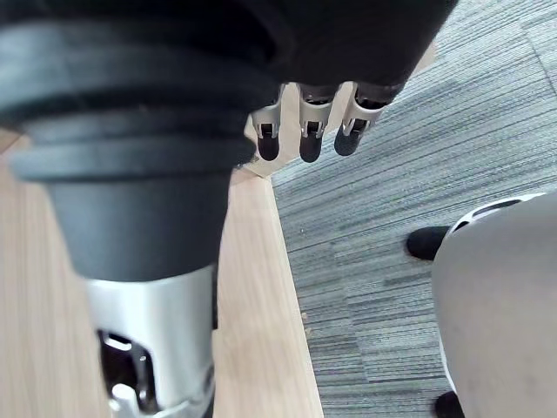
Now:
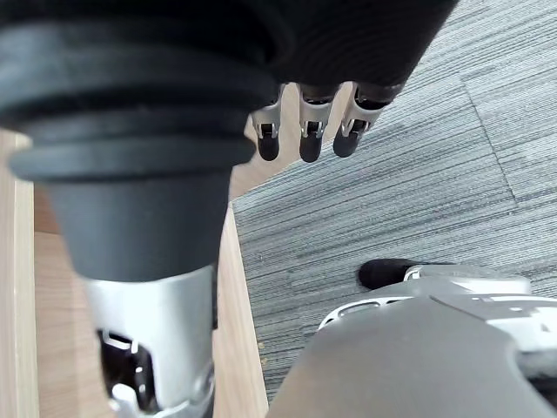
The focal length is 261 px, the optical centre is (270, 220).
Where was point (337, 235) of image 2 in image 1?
[382, 204]
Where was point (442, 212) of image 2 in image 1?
[501, 175]
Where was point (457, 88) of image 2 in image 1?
[517, 37]
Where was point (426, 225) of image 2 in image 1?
[483, 190]
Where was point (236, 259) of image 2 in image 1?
[277, 231]
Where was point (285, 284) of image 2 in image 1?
[327, 256]
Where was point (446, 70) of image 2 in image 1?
[505, 17]
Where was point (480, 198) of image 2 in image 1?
[545, 157]
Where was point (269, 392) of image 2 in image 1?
[314, 359]
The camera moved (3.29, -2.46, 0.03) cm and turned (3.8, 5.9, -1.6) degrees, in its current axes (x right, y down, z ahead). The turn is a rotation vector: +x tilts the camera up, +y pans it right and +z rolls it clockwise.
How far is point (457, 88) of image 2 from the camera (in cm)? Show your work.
Match in image 1: (517, 37)
Lens distortion: too large to triangulate
Estimated depth: about 55.0 cm
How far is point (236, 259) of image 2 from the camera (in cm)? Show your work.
Match in image 1: (277, 231)
Lens distortion: small
Without the rotation = (277, 231) rotated by (-3.8, -5.9, 1.6) degrees = (249, 248)
Disparity in x = 249 - 236 = 13 px
Pixels from centre = 249 - 270 = -21 px
Depth = (focal length * move right - pixels from centre * move ahead) / disparity = (261 * 3.29 - (-21) * 0.03) / 13 = (858.69 - (-0.63)) / 13 = 859.32 / 13 = 66.1 cm
